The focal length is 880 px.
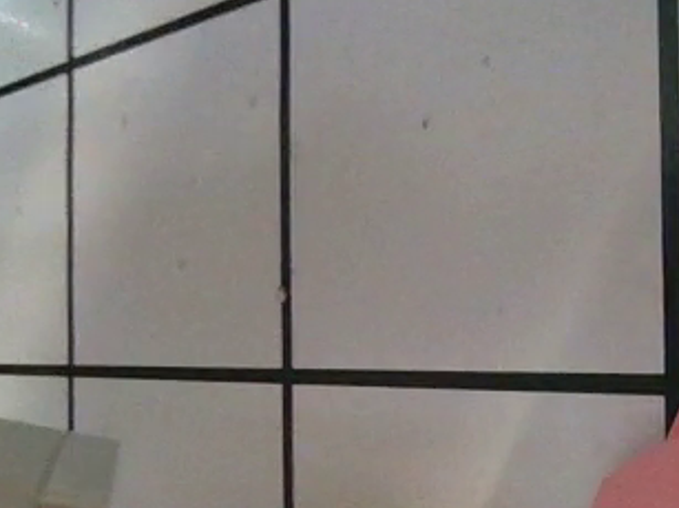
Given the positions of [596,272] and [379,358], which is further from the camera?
[379,358]

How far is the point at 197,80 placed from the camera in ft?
0.824

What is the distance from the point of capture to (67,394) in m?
0.287

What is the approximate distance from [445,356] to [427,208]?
33mm

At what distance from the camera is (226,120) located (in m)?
0.242

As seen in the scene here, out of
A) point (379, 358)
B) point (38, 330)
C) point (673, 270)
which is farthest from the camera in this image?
point (38, 330)

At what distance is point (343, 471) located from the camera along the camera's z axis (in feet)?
0.673

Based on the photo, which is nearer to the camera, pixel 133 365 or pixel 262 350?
pixel 262 350

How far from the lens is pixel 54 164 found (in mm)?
300

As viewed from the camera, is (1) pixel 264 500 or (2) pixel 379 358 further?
(1) pixel 264 500

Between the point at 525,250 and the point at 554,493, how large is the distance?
0.161 ft

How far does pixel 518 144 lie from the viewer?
0.180 metres

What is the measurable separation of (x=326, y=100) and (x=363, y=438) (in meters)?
0.082

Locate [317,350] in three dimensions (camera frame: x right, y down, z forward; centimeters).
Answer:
(-0.5, 2.4, 21.3)

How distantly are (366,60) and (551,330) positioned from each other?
80mm

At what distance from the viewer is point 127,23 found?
0.276 metres

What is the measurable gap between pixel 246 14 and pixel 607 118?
0.364ft

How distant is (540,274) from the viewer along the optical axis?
6.85 inches

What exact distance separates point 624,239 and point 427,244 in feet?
0.151

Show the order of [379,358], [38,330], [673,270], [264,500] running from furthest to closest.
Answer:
[38,330], [264,500], [379,358], [673,270]

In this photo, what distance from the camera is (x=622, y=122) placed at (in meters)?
0.165

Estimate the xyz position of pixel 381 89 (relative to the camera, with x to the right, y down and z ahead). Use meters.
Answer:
(0.010, -0.038, 0.206)

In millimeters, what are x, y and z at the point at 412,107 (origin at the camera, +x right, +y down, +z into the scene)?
(17, -33, 199)
